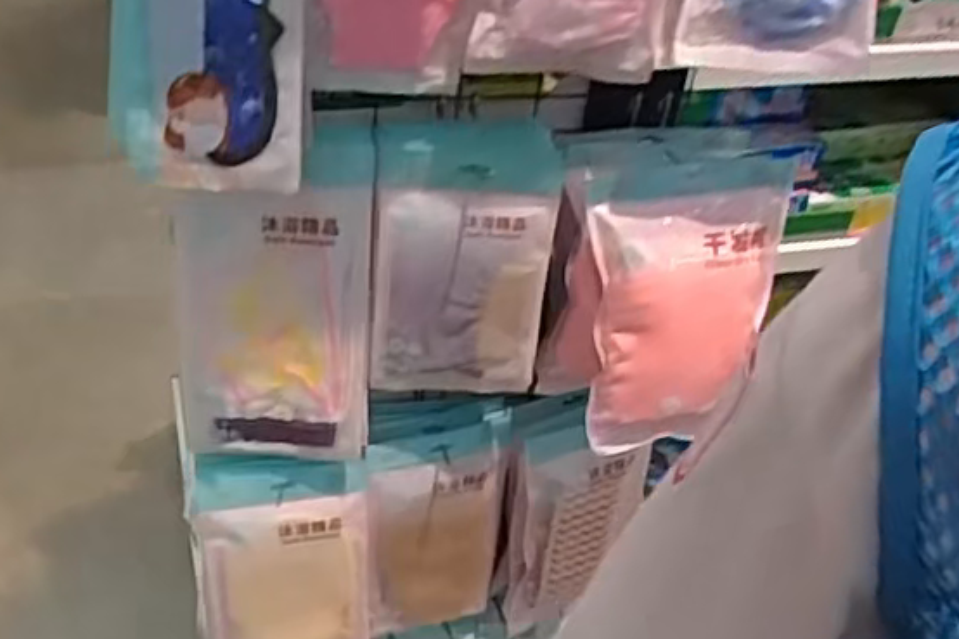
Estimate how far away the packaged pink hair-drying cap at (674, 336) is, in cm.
81.5
